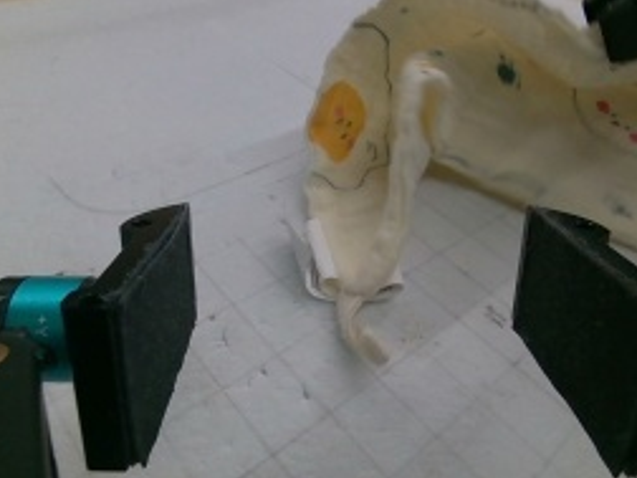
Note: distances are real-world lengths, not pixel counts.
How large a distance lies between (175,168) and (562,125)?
6.56 inches

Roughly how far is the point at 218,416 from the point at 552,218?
0.102 m

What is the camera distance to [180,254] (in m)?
0.094

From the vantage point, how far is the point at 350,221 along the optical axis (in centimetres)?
21.0

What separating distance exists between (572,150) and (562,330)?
0.173 metres

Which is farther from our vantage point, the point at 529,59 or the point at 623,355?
the point at 529,59

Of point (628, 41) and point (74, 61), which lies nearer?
point (628, 41)

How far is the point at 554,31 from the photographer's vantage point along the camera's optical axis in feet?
0.673

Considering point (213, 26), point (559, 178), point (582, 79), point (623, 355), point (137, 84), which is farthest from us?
point (213, 26)

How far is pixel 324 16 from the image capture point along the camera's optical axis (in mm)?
380

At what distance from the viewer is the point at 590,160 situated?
0.783ft

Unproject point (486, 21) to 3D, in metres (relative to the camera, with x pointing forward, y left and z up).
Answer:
(0.210, -0.065, 0.084)

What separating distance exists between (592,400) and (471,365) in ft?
0.317

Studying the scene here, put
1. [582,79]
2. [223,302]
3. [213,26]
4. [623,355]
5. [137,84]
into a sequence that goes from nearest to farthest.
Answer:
[623,355], [223,302], [582,79], [137,84], [213,26]

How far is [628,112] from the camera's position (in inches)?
9.08

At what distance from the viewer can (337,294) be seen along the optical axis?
188mm

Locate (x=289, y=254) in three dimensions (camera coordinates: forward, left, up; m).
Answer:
(0.202, 0.011, -0.005)

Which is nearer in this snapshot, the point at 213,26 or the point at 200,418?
the point at 200,418

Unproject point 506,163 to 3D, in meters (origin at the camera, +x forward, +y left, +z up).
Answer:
(0.241, -0.082, 0.033)

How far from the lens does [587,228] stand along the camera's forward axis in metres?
0.093

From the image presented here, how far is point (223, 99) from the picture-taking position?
0.278m

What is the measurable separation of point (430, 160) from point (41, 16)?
254mm

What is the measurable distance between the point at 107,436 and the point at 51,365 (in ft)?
0.041
